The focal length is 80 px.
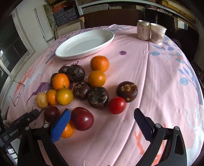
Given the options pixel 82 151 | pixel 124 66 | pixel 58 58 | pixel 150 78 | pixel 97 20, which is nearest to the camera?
pixel 82 151

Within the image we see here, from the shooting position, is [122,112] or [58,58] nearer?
[122,112]

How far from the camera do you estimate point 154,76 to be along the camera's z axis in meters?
0.158

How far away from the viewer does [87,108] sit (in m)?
0.150

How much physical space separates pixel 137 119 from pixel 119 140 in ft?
0.160

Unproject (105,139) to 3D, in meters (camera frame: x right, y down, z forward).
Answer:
(0.005, 0.087, 0.110)

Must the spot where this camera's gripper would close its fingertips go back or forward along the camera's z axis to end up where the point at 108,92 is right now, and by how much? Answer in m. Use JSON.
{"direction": "forward", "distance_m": 0.033}

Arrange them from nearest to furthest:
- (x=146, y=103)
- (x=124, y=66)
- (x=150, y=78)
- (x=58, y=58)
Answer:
(x=146, y=103), (x=150, y=78), (x=124, y=66), (x=58, y=58)

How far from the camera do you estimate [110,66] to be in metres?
0.203

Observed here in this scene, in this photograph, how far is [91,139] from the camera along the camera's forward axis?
0.371 ft

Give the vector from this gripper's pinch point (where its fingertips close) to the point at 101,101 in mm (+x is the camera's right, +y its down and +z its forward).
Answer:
(-2, -12, 3)

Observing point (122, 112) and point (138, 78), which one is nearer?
point (122, 112)

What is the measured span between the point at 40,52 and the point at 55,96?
4.688 ft

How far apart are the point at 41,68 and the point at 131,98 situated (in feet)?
1.297

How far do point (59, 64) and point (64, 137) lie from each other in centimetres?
25.6

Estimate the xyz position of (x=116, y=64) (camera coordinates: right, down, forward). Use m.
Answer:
(0.038, -0.059, 0.203)

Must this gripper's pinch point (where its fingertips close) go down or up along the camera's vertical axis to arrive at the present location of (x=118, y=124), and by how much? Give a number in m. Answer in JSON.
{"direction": "down", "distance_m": 0.028}

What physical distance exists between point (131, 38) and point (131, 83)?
0.263 metres

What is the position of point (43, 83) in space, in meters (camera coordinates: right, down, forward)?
(-0.214, -0.011, 0.223)

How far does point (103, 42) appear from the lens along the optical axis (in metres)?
0.285

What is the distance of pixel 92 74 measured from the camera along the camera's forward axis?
6.07 inches

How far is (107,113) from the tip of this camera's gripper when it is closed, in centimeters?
1.6

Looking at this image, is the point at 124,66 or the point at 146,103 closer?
the point at 146,103

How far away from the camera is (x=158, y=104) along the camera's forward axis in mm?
123

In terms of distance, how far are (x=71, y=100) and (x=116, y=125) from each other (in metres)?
0.102

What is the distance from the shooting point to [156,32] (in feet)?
0.656

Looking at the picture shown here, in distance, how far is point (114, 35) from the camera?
248 mm
